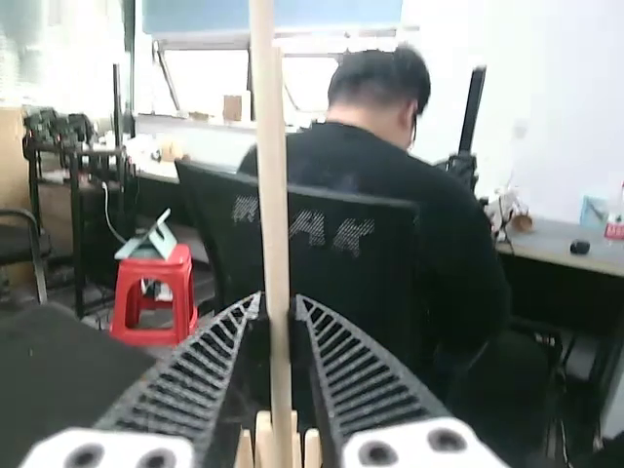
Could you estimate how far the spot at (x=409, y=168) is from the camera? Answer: 2.1 feet
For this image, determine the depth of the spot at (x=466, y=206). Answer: 2.1 feet
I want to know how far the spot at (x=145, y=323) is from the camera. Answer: 5.7 feet
